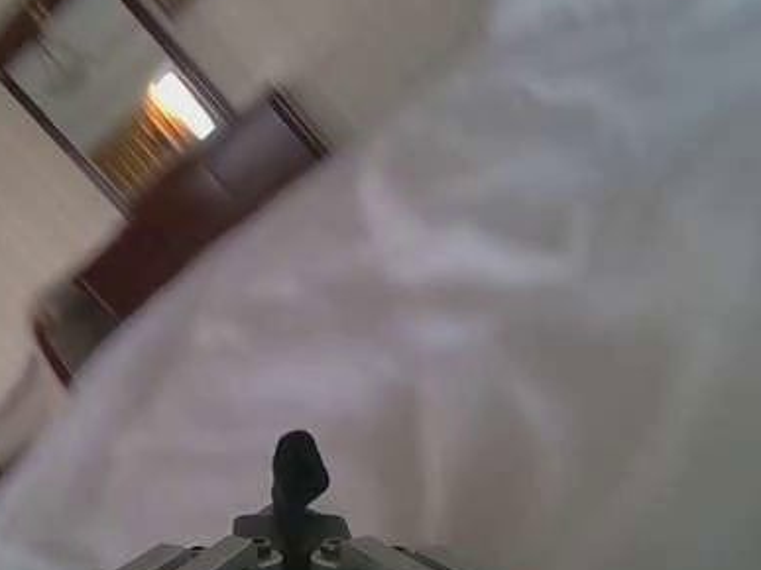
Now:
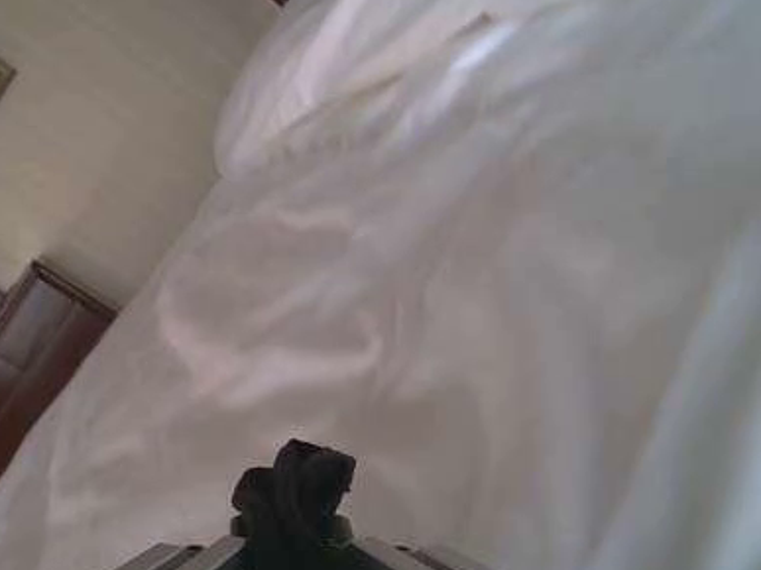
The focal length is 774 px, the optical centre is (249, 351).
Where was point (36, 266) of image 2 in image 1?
[271, 90]
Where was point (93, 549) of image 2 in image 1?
[215, 378]
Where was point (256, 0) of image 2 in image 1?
out of view
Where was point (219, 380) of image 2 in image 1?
[394, 246]
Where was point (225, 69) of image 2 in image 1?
out of view
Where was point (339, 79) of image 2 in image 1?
out of view
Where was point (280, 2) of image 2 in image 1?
out of view
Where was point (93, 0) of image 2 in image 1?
out of view
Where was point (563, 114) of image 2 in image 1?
out of view
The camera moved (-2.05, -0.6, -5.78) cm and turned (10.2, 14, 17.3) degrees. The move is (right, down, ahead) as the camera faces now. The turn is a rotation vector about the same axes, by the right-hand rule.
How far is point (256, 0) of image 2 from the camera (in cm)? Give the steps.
Same point in image 1: out of view, so can't triangulate
Depth ~ 345.4 cm
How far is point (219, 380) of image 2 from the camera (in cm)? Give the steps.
Same point in image 1: (394, 246)
Lens distortion: small
Corrected for the turn = (394, 246) rotated by (-10.2, -14, -17.3) degrees = (189, 374)
Shift in x = 189 - 219 = -30 px
Pixels from centre = 189 - 249 = -60 px
Depth = (focal length * move right - pixels from centre * move ahead) / shift = (774 * (-2.05) - (-60) * (-5.78)) / (-30) = (-1586.7 - 346.8) / (-30) = -1933.5 / (-30) = 64.5 cm
